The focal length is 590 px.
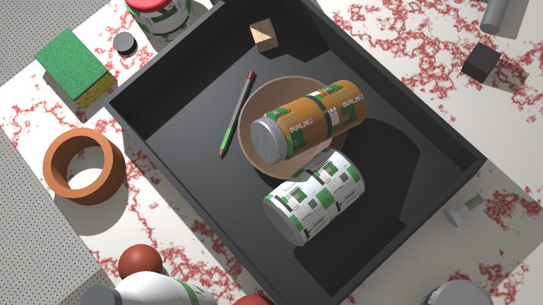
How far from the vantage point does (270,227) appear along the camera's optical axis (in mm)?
788

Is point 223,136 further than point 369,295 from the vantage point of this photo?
Yes

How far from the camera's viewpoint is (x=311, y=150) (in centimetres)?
80.9

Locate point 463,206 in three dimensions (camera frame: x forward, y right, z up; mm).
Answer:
(749, 242, -68)

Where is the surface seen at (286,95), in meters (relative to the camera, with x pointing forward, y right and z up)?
(0.831, 0.021, 0.080)

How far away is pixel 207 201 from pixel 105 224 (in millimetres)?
146

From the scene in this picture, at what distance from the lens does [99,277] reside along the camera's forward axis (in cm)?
150.7

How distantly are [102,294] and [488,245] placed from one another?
0.489m

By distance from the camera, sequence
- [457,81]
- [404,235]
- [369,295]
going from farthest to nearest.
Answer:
[457,81] > [369,295] > [404,235]

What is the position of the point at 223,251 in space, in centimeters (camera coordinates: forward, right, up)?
(79.0, -6.4, -13.2)

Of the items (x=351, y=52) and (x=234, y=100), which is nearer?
(x=351, y=52)

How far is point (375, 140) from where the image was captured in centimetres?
80.6

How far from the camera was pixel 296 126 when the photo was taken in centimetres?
69.4

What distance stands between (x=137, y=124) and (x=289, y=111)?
0.870ft

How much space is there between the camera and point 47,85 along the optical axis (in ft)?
2.950

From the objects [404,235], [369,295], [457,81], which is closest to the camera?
[404,235]

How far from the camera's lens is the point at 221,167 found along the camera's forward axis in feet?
2.697

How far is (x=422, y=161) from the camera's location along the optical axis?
0.789 metres

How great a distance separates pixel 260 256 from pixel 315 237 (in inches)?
2.99

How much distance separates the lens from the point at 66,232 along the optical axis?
1.554m

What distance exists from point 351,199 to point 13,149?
1233mm

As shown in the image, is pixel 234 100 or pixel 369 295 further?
pixel 234 100

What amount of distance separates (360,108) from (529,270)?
29.0 centimetres
